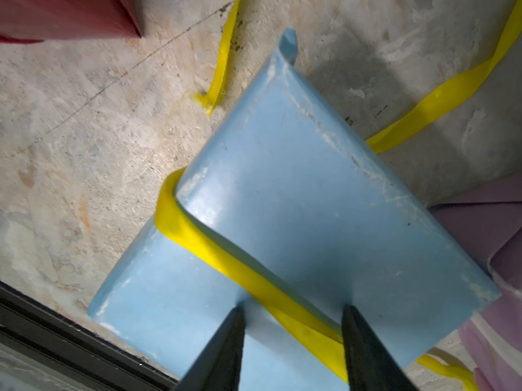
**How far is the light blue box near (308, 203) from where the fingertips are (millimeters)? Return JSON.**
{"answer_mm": 50}

